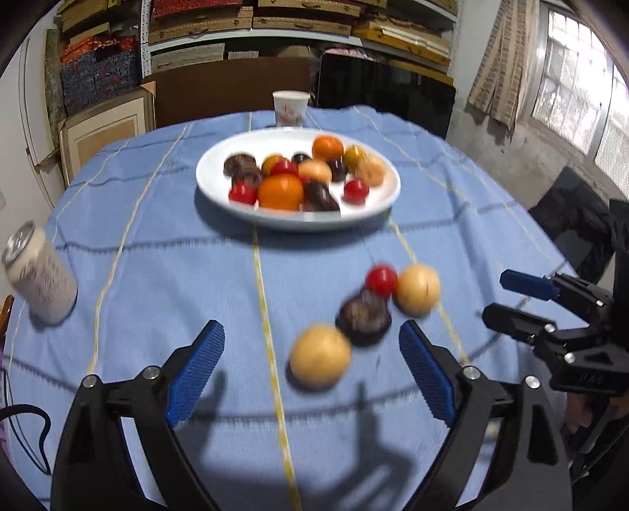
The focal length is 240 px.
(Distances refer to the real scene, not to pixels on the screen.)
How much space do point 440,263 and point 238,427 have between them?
0.243m

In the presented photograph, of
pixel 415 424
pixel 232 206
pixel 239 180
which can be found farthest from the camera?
pixel 239 180

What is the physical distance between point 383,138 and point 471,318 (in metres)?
0.437

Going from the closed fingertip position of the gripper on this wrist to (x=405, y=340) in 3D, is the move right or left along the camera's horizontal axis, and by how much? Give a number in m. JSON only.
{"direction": "right", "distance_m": 0.045}

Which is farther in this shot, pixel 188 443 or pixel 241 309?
pixel 241 309

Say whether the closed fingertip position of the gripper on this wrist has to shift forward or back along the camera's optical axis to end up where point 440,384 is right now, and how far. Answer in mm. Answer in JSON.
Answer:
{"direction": "back", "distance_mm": 65}

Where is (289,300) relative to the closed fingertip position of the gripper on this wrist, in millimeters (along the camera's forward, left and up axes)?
(61, 17, 2)

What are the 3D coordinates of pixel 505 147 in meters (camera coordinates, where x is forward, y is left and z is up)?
(1.025, -1.221, 0.702)

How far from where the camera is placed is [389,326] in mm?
166

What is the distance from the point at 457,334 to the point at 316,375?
0.460 ft

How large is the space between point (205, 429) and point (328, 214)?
201mm

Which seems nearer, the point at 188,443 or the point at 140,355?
the point at 188,443

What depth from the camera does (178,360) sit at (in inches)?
2.99

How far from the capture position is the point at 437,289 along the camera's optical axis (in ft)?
0.587

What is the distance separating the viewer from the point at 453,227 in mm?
284

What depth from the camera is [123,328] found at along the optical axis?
150 millimetres

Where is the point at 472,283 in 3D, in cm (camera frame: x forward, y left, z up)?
(22.1, -17.7, -2.6)

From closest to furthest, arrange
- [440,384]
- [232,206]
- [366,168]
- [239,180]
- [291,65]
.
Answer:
[440,384]
[232,206]
[239,180]
[366,168]
[291,65]

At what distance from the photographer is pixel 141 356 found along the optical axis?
140 millimetres

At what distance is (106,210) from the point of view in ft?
0.786

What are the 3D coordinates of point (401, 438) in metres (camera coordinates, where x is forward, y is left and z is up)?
(0.123, -0.062, -0.122)

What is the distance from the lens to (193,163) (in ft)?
1.090

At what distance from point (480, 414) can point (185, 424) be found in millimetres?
162

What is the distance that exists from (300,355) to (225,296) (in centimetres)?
8.9

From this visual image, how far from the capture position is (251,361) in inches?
6.09

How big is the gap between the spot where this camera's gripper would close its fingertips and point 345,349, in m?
0.027

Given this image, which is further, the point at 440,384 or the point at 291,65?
the point at 291,65
